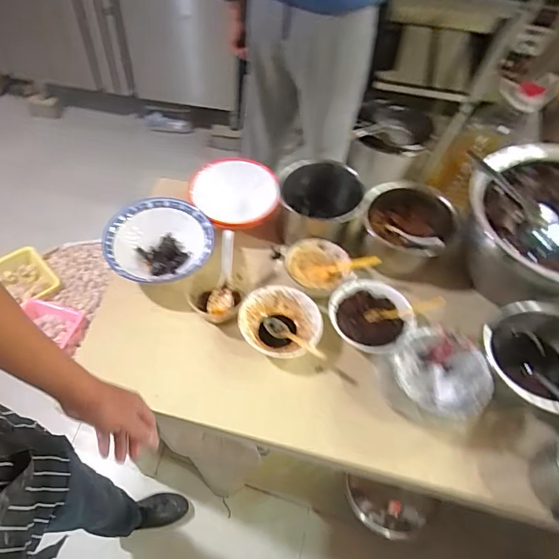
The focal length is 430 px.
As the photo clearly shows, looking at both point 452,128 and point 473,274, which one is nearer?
point 473,274

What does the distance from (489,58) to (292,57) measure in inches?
31.91

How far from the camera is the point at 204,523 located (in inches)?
46.18

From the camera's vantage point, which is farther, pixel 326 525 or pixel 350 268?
pixel 326 525

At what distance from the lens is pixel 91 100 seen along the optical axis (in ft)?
6.427

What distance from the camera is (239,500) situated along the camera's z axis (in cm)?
123.6

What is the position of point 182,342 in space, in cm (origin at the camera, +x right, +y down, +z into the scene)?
(-16.7, 10.9, 70.0)

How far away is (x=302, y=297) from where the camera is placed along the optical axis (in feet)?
2.455

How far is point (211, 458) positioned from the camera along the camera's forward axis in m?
1.003

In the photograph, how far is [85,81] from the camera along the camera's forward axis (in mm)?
1699

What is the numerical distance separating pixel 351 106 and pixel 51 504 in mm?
1323

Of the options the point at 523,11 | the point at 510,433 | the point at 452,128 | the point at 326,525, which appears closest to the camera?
the point at 510,433

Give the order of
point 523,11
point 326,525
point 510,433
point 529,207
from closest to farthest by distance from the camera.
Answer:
point 510,433 < point 529,207 < point 326,525 < point 523,11

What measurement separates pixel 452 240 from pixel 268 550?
36.47 inches

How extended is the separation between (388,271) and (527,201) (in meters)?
0.233

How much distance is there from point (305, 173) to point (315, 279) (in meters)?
0.239

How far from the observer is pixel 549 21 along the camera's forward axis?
5.316 ft

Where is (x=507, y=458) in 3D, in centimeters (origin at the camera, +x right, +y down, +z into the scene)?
(33.1, 27.2, 68.4)

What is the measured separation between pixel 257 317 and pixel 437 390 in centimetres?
30.5

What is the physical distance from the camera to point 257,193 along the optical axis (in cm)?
86.1

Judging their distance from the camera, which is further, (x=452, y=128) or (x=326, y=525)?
(x=452, y=128)

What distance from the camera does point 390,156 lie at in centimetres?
180.1

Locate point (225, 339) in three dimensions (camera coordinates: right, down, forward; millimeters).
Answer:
(-97, 104, 717)
